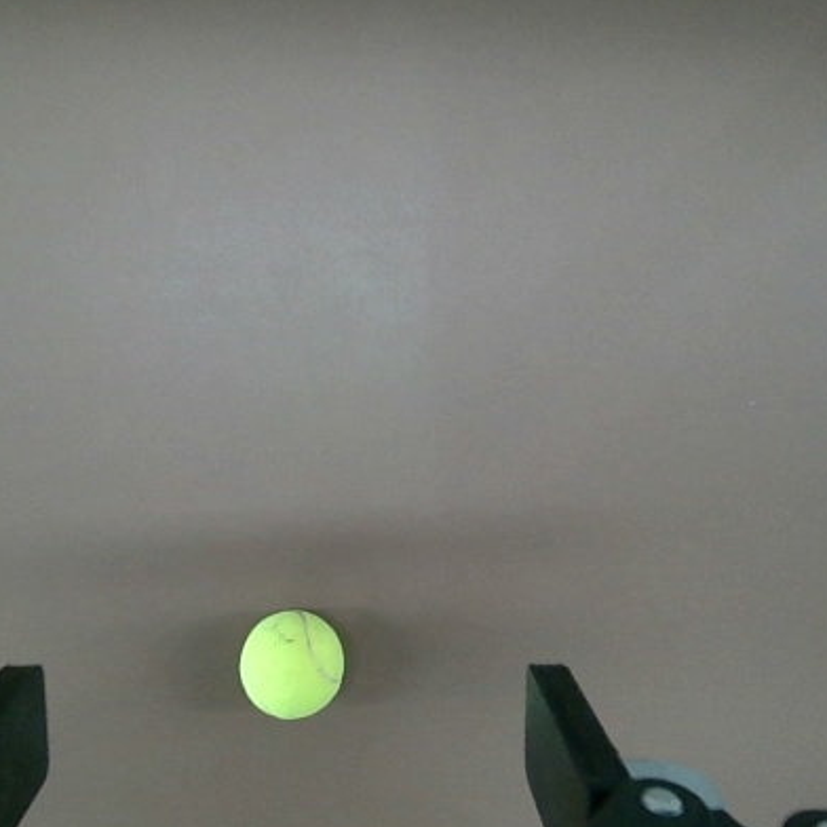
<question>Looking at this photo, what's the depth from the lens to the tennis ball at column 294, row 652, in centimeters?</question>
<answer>About 50.2 cm</answer>
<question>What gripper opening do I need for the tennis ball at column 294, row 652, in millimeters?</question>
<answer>About 63 mm</answer>
